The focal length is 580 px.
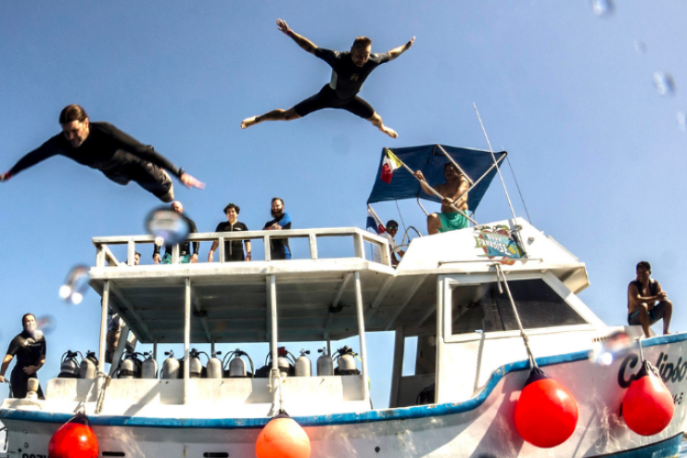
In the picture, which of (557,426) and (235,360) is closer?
(557,426)

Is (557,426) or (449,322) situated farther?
(449,322)

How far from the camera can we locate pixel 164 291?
9.13 meters

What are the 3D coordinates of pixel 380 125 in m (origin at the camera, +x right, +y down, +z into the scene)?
(0.40, -1.25, 7.34)

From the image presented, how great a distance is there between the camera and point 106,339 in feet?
27.6

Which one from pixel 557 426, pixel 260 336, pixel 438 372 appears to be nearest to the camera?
pixel 557 426

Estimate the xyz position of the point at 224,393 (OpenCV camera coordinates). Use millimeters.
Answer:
(-1684, 2319, 7961)

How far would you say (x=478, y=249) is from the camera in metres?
9.23

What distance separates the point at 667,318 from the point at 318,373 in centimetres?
480

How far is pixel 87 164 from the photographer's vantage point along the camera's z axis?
534cm

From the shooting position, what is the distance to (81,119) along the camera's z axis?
477 centimetres

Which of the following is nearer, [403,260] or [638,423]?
[638,423]

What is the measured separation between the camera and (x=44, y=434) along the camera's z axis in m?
7.63

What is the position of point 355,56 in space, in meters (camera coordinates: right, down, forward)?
(0.09, -1.86, 6.50)

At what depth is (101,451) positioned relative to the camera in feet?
24.3

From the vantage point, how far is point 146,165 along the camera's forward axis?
210 inches

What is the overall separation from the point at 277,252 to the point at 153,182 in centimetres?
362

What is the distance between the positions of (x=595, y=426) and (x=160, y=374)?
5899 millimetres

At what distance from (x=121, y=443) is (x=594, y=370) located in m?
6.26

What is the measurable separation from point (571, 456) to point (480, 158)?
576 centimetres

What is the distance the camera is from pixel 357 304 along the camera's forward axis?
855 cm

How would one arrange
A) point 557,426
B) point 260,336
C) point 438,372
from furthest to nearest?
point 260,336, point 438,372, point 557,426

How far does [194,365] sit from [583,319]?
5.58 metres
